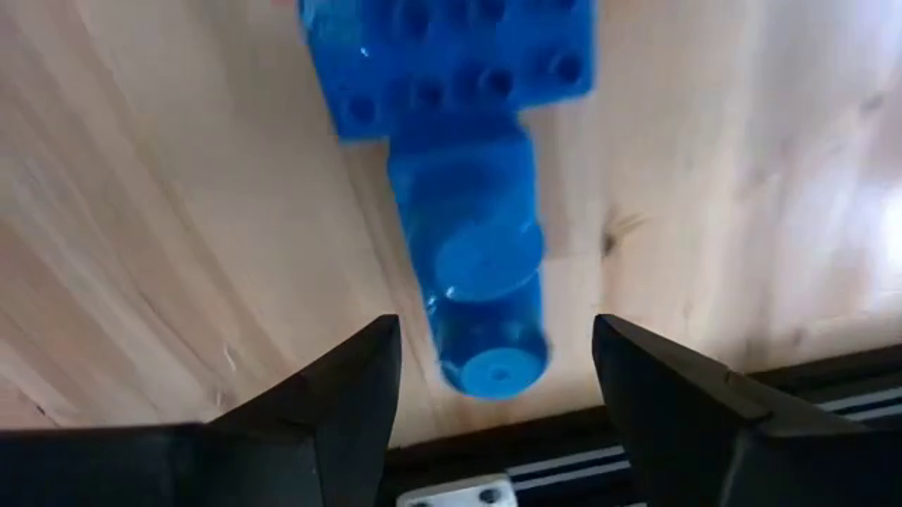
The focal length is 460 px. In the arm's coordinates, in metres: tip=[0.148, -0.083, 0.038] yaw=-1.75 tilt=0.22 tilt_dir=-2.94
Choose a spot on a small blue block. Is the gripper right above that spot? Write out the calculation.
Small blue block: at (479, 283)
Spot straight below the gripper: (503, 332)
Gap right in the image ≈ -0.007 m
Gap up in the image ≈ 0.015 m
Image right, in the arm's axes = (cos(yaw), sin(yaw)) = (cos(-1.75), sin(-1.75)) = (-0.178, -0.984)
Image up, in the arm's axes = (-sin(yaw), cos(yaw)) = (0.984, -0.178)
Move = gap right · image right + gap up · image up = -0.007 · (-0.178, -0.984) + 0.015 · (0.984, -0.178) = (0.016, 0.004) m
Goal = tip + move = (0.148, -0.083) + (0.016, 0.004) = (0.164, -0.079) m
Length of the move = √(0.016² + 0.004²) = 0.016 m
Lined up (within 0.02 m)? 0.016 < 0.02, so yes
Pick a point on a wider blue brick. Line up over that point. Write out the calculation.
Wider blue brick: at (451, 64)
Spot straight below the gripper: (503, 332)
Gap right in the image ≈ -0.011 m
Gap up in the image ≈ 0.055 m
Image right, in the arm's axes = (cos(yaw), sin(yaw)) = (cos(-1.75), sin(-1.75)) = (-0.178, -0.984)
Image up, in the arm's axes = (-sin(yaw), cos(yaw)) = (0.984, -0.178)
Move = gap right · image right + gap up · image up = -0.011 · (-0.178, -0.984) + 0.055 · (0.984, -0.178) = (0.056, 0.001) m
Goal = tip + move = (0.148, -0.083) + (0.056, 0.001) = (0.204, -0.082) m
Length of the move = √(0.056² + 0.001²) = 0.056 m
Already lined up (within 0.02 m)? 0.056 ≥ 0.02, so no
